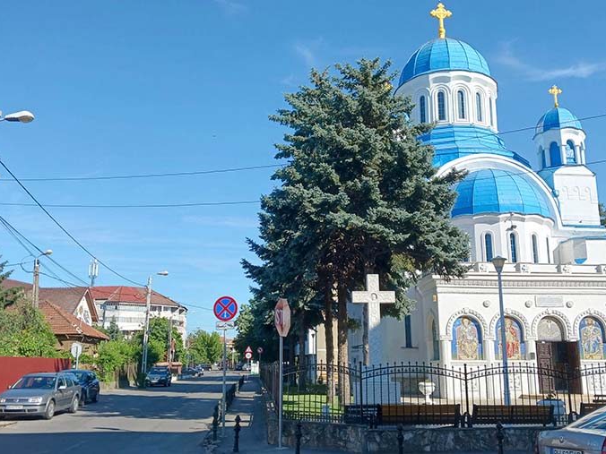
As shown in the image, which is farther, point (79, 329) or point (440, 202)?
point (79, 329)

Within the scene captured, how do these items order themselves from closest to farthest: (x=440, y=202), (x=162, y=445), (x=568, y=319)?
(x=162, y=445), (x=440, y=202), (x=568, y=319)

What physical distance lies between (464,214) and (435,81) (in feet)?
42.3

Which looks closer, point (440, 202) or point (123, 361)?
point (440, 202)

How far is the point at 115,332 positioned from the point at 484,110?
5551 cm

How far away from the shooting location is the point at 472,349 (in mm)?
30118

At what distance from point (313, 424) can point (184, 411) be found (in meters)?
13.0

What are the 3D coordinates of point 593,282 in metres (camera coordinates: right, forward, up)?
(14.98, 31.34, -2.86)

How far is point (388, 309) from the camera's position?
912 inches

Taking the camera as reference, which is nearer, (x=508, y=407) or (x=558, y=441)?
(x=558, y=441)

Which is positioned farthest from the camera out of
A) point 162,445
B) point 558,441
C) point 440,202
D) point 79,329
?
point 79,329

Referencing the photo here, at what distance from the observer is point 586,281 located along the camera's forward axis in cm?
3130

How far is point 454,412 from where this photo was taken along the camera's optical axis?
44.3 ft

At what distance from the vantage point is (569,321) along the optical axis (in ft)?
101

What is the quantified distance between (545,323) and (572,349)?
1.76 meters

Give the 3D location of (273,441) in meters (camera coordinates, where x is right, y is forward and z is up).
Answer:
(-0.67, 14.19, -4.97)

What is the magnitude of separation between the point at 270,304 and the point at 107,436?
33.8 ft

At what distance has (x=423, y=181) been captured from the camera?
63.4ft

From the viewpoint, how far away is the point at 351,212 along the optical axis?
1915cm

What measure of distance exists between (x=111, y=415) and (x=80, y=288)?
4429cm

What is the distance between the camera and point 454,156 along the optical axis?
1570 inches

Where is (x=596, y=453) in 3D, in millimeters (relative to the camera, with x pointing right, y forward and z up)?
(2986, 6191, -2305)

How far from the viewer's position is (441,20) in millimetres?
47983
